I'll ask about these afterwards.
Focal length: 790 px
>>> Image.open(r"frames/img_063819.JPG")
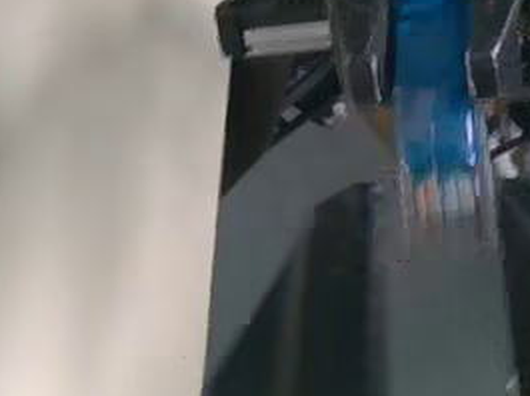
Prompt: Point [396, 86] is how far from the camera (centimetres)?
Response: Close to 10.6 cm.

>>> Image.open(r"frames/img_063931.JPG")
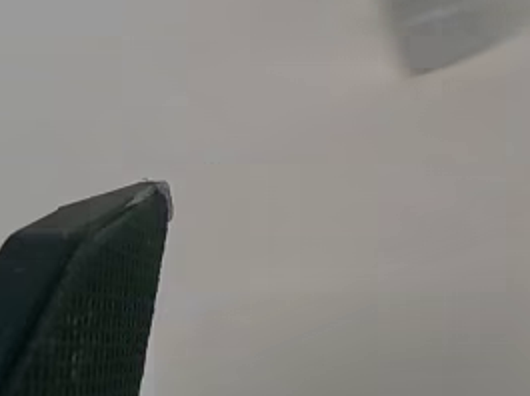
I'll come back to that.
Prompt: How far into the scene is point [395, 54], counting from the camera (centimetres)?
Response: Roughly 18.8 cm from the viewpoint.

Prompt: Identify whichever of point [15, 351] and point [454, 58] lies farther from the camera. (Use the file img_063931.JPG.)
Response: Point [454, 58], it's more distant.

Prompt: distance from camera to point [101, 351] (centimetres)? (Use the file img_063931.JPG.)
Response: About 8.1 cm from the camera.

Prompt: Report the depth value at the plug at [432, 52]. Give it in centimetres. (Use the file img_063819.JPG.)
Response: Around 10.5 cm.

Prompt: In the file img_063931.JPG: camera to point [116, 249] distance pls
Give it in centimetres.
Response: About 8.6 cm from the camera.

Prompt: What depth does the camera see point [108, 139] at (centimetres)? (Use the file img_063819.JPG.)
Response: Estimated at 29.7 cm.

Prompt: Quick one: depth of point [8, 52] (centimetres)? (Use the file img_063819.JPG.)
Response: 28.2 cm.

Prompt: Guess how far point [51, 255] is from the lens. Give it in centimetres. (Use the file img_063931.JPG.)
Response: I'd say 7.6 cm.

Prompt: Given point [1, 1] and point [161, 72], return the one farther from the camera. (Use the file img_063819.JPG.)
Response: Farther: point [161, 72]

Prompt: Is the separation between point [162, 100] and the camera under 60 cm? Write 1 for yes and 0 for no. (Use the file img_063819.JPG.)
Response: 1

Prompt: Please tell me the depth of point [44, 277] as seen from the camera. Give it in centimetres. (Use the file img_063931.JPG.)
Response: 7.3 cm.

